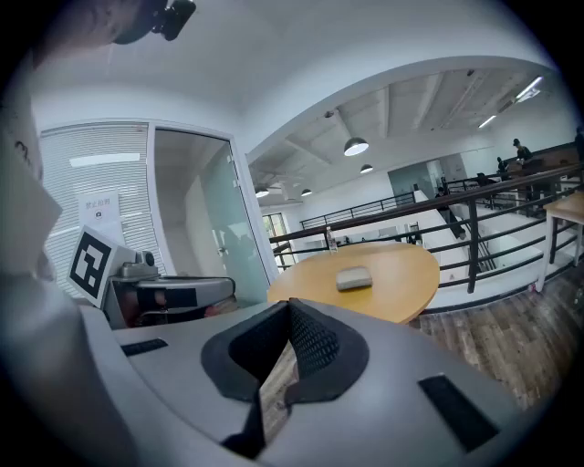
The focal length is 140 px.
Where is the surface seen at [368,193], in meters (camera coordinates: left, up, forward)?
(-3.758, 1.795, 6.086)

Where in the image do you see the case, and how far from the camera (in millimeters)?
(353, 278), 576 millimeters

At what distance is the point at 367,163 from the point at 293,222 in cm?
475.3

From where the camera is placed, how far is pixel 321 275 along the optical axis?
828mm

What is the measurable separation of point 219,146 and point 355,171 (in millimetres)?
6219

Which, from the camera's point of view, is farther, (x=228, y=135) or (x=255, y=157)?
(x=255, y=157)

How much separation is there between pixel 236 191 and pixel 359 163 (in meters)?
6.280

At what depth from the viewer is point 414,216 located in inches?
196.66

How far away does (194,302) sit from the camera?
0.120 m

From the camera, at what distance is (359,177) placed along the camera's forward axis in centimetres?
616.0

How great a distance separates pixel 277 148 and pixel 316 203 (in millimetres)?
4017

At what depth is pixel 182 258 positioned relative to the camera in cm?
104.4

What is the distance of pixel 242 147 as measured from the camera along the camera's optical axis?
1642 millimetres

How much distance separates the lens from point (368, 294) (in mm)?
499

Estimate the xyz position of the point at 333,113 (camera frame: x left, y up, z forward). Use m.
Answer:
(-0.828, 2.285, 2.146)

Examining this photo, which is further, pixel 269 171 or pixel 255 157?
pixel 269 171

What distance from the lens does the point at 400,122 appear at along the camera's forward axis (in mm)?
3524

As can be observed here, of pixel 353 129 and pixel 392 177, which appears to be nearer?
pixel 353 129
